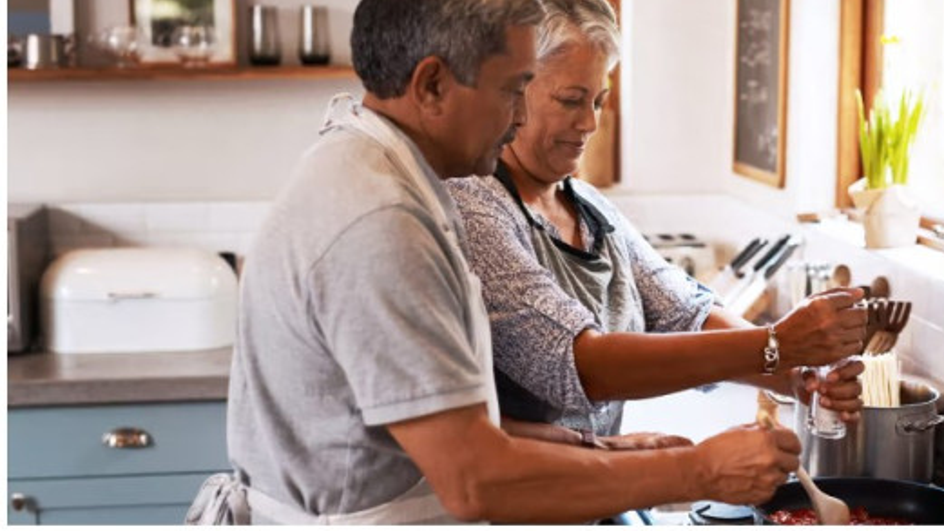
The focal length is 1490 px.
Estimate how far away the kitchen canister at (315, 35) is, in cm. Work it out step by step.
Opposite edges: (315, 5), (314, 66)
Actual size: about 17.6 cm
Size in pixels = sqrt((315 - 314)^2 + (66 - 5)^2) = 61 px
Depth = focal length * actual size / size in pixels = 1490 * 17.6 / 61 = 429.9 cm
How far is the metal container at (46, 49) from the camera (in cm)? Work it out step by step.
Opposite edges: (23, 51), (73, 51)
Actual size: about 14.1 cm
Size in pixels = 73 - 23 = 50 px
Depth = focal length * actual size / size in pixels = 1490 * 14.1 / 50 = 420.2 cm
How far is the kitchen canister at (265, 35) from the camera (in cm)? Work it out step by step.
Opposite edges: (265, 5), (265, 66)
Actual size: about 17.6 cm
Size in pixels = 66 - 5 = 61 px
Depth = focal length * actual size / size in pixels = 1490 * 17.6 / 61 = 429.9 cm
